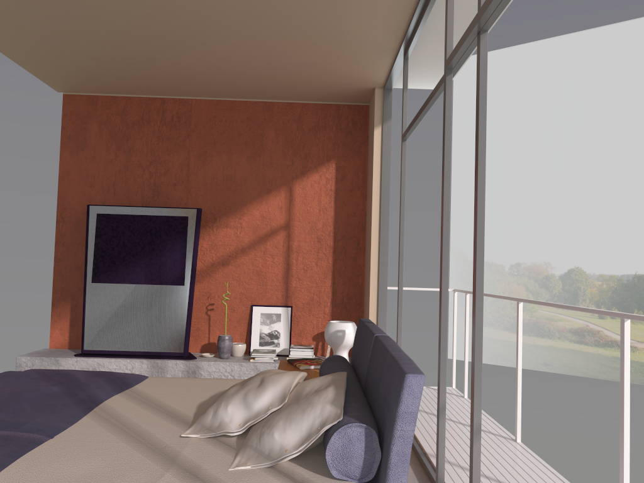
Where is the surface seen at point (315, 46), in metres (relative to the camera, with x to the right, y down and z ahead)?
(-0.06, -1.68, 4.81)

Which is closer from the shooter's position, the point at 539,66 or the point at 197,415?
the point at 197,415

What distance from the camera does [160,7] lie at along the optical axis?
164 inches

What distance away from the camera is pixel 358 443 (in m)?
1.80

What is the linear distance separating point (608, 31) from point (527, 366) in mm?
12653

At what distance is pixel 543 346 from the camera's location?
68.7 feet

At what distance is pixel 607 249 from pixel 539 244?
236 cm

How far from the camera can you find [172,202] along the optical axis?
20.7 feet

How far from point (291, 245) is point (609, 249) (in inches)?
671

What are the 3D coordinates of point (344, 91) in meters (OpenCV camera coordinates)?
(0.24, -1.61, 5.99)

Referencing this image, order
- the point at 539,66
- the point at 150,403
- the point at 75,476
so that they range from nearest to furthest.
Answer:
the point at 75,476 < the point at 150,403 < the point at 539,66

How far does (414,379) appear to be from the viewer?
1.71 m

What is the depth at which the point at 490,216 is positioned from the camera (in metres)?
22.5

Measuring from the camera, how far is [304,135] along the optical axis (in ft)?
20.9

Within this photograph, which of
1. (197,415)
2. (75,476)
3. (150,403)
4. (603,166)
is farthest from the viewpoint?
(603,166)

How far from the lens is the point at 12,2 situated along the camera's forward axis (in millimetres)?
4148

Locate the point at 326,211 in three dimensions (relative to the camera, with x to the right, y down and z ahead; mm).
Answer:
(54, -339, 6335)

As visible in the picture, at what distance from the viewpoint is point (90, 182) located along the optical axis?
6297mm

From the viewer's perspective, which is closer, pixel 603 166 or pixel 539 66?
pixel 603 166

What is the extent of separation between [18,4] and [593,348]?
20473mm

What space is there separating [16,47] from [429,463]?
490cm

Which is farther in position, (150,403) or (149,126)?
(149,126)

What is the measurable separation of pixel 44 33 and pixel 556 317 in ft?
65.5
